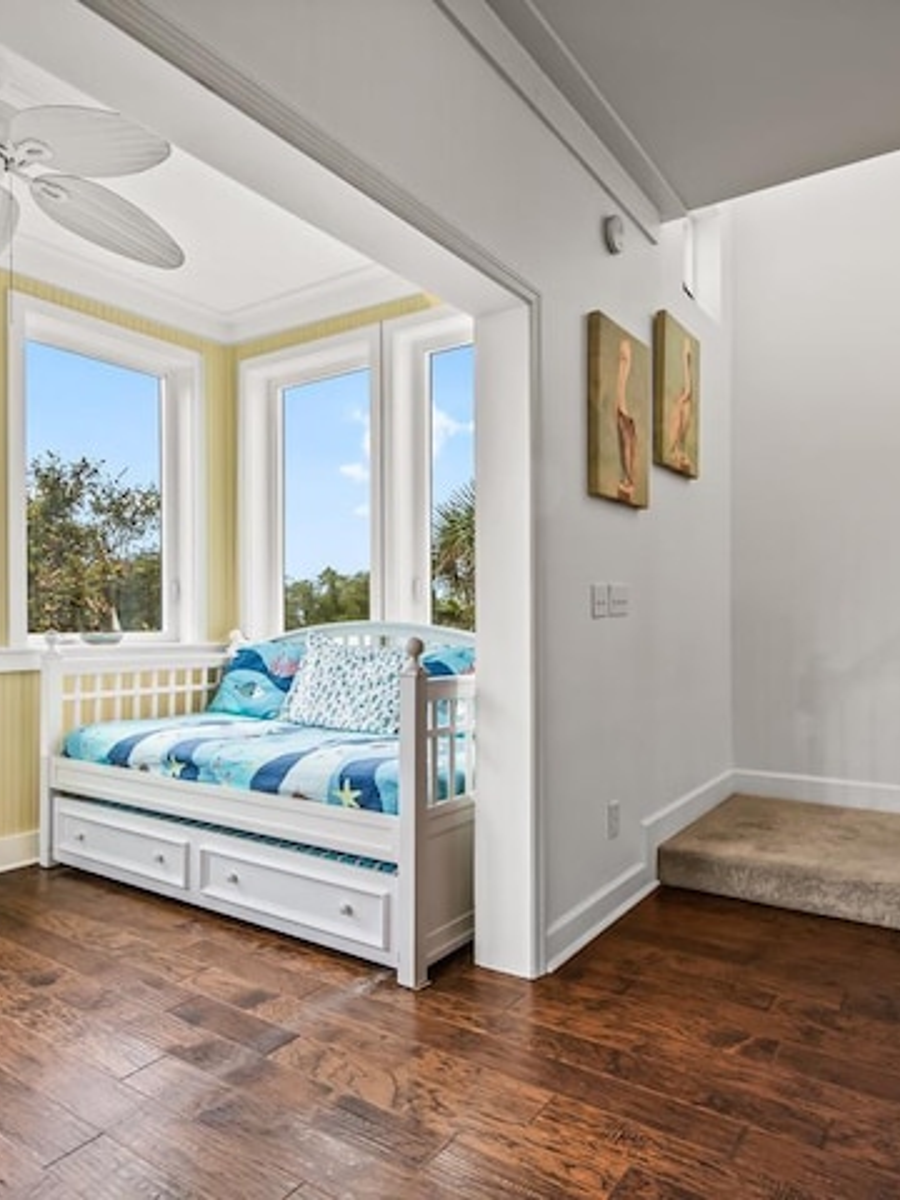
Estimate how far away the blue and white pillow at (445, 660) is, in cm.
317.6
